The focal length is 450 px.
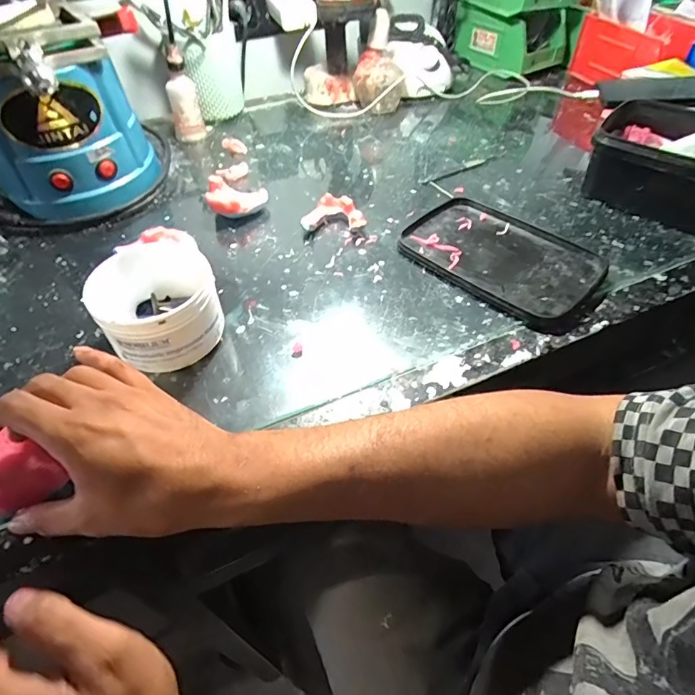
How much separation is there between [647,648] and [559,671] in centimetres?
5.9

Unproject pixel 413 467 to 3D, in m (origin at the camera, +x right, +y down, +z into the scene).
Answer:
(0.040, 0.072, 0.271)

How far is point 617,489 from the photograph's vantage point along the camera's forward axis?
0.858ft

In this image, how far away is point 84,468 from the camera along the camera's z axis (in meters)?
0.239

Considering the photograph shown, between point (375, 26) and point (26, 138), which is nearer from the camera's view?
point (26, 138)

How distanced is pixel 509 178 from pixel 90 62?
0.456 meters

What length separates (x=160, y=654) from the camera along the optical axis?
24.1 centimetres

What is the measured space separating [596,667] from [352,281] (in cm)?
32.6

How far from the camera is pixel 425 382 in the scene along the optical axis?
1.156 feet

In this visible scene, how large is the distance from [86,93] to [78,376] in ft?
1.075

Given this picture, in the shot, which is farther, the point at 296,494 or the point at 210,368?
the point at 210,368

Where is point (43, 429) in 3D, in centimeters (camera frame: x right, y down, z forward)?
(-16.3, 4.4, 24.2)

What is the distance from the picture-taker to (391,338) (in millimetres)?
382

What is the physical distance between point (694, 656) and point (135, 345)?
0.366 meters

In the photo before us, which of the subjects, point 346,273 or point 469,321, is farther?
point 346,273

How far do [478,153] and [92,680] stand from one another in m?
0.628

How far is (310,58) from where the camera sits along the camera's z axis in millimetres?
755

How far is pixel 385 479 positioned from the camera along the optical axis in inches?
10.55

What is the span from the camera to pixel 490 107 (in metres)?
0.696

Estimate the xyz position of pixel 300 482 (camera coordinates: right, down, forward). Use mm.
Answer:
(-27, 77, 259)

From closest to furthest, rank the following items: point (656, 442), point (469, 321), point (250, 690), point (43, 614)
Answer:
point (43, 614) → point (656, 442) → point (469, 321) → point (250, 690)

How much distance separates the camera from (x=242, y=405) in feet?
1.121

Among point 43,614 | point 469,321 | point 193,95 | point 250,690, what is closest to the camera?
point 43,614
